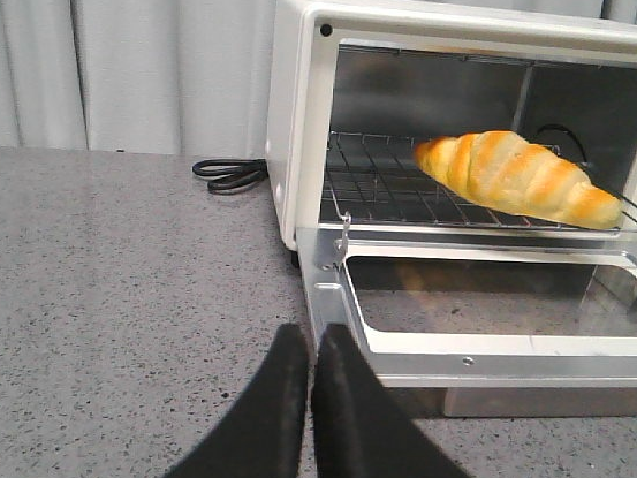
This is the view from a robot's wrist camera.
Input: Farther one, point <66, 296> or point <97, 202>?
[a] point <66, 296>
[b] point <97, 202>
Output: b
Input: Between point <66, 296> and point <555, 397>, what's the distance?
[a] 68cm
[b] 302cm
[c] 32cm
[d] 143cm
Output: c
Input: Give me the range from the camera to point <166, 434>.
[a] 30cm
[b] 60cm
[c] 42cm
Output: a
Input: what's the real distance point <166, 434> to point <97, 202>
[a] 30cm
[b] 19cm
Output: a
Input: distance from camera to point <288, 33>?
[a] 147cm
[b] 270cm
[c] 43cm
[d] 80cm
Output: c
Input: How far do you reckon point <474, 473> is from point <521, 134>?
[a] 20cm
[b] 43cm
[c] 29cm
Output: b
